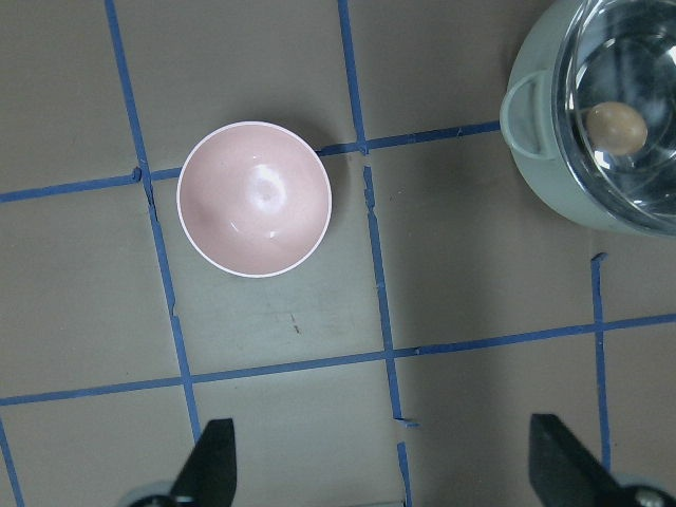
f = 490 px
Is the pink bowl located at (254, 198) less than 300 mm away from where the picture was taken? No.
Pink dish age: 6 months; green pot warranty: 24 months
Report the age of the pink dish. The pink dish is 6 months old.
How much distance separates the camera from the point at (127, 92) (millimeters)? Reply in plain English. The distance between the camera and the point at (127, 92) comes out to 517 mm.
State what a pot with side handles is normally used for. Cooking food
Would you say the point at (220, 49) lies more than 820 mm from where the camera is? No.
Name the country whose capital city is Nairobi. Nairobi is the capital of Kenya.
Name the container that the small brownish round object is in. The pale green pot
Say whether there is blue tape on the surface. Yes, strips of blue tape form a grid on the surface.
